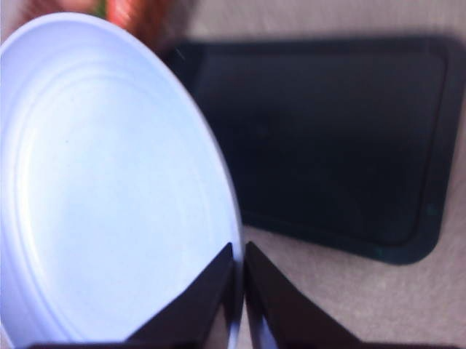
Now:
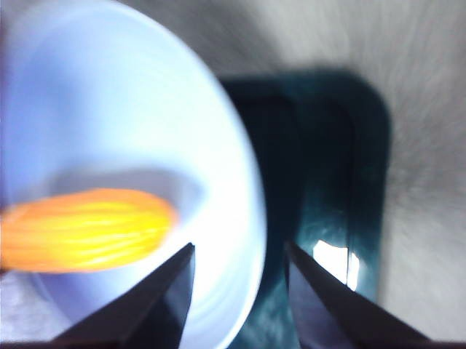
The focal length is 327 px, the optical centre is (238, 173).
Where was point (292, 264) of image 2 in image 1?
on the gripper
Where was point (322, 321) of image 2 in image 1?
on the gripper
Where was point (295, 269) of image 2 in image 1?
on the gripper
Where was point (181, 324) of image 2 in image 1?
on the gripper
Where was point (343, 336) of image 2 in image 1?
on the gripper
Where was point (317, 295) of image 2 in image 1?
on the gripper
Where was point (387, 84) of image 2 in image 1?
out of view
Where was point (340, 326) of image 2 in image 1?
on the gripper
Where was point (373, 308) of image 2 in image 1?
on the gripper
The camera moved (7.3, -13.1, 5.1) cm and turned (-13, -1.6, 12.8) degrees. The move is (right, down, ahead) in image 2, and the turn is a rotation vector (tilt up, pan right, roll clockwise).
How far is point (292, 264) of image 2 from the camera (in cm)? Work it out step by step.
Match in image 1: it moves with the camera, so can't triangulate
Depth by eye ≈ 10.3 cm
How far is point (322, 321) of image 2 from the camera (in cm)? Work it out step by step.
Match in image 1: it moves with the camera, so can't triangulate
Depth by eye ≈ 8.2 cm
